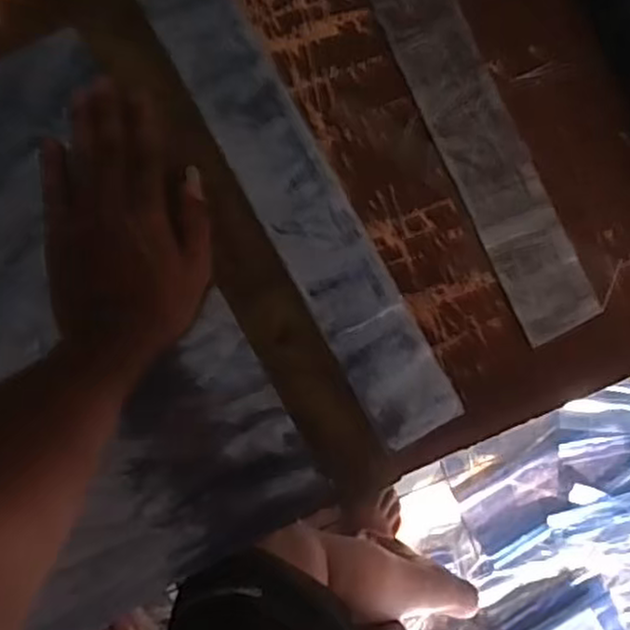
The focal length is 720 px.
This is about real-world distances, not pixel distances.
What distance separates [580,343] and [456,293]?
10.3 cm

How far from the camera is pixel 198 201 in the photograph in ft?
1.696

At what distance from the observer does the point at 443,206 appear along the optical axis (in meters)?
0.541

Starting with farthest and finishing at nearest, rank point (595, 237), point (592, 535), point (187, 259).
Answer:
1. point (592, 535)
2. point (595, 237)
3. point (187, 259)

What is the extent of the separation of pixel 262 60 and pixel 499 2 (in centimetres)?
18.7

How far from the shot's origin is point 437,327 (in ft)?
1.760

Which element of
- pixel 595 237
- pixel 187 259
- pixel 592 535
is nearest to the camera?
pixel 187 259

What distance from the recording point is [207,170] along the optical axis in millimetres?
524

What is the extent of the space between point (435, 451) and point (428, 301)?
114mm

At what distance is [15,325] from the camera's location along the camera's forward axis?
53.0 cm

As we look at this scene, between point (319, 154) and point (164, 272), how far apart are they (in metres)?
0.144

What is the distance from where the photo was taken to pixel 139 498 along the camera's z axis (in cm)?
53.9

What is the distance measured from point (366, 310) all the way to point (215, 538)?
20.9 centimetres

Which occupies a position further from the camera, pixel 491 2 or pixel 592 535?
pixel 592 535

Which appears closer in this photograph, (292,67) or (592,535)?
(292,67)

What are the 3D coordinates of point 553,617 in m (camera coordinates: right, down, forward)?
(0.466, 0.592, 1.370)

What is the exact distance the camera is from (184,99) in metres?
0.533

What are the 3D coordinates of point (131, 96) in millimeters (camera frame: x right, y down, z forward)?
(-127, -154, 526)

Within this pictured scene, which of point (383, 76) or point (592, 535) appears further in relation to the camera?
point (592, 535)

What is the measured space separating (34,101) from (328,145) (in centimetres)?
21.1

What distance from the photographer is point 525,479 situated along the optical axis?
4.592 feet

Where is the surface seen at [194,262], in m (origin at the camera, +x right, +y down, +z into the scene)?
(-0.081, -0.036, 0.505)

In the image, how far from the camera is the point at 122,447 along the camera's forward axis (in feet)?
1.763
